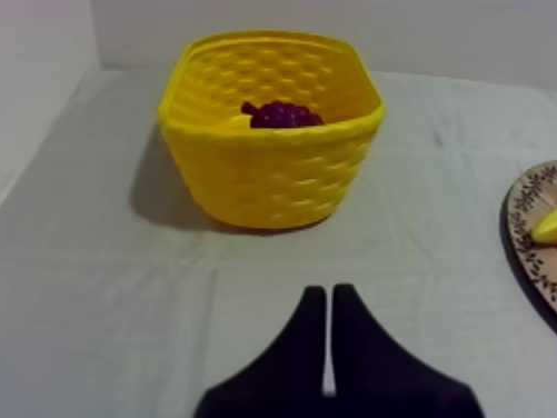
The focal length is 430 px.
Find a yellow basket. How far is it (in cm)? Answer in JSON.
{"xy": [267, 176], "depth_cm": 33.6}
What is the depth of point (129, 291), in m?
0.332
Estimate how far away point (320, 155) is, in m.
0.332
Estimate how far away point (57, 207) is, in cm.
40.1
